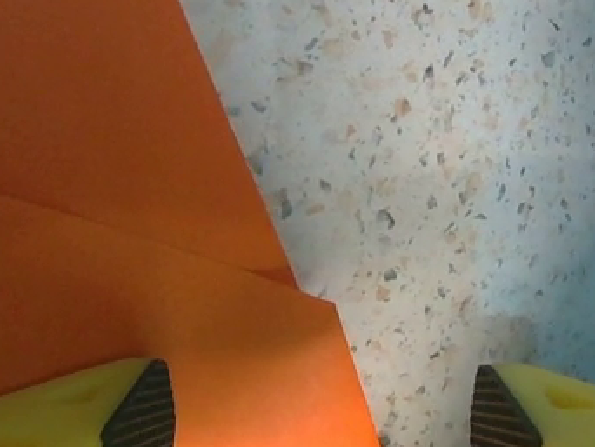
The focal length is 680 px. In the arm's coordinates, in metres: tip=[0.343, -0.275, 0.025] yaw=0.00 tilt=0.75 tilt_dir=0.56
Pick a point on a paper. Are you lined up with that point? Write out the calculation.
Paper: at (16, 199)
Going straight down, the gripper lands at: (272, 364)
Gap right in the picture: about -0.035 m
Gap up in the picture: about 0.029 m
Picture right, in the arm's axes = (cos(yaw), sin(yaw)) = (cos(0.00), sin(0.00)) = (1.000, 0.000)
Picture up, in the arm's axes = (-sin(yaw), cos(yaw)) = (0.000, 1.000)
Move = gap right * picture right + gap up * picture up = -0.035 * (1.000, 0.000) + 0.029 * (0.000, 1.000) = (-0.035, 0.029) m
Target = tip + move = (0.343, -0.275) + (-0.035, 0.029) = (0.308, -0.246) m
Length of the move = sqrt((-0.035)^2 + 0.029^2) = 0.045 m
Lined up (within 0.02 m)? 0.045 >= 0.02, so no
